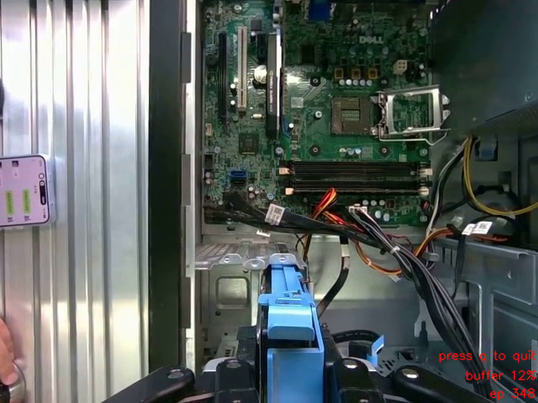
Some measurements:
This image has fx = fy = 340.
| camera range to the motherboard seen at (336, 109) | 0.358m |
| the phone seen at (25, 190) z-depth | 0.360m |
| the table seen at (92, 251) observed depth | 0.371m |
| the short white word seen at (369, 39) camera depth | 0.359m |
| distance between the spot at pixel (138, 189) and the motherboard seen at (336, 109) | 0.235m |
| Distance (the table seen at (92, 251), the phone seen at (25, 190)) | 0.097m |
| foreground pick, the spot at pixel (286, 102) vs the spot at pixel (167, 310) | the spot at pixel (167, 310) |
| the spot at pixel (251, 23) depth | 0.355m |
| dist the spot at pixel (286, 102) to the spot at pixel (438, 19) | 0.185m |
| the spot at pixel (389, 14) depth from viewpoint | 0.358m |
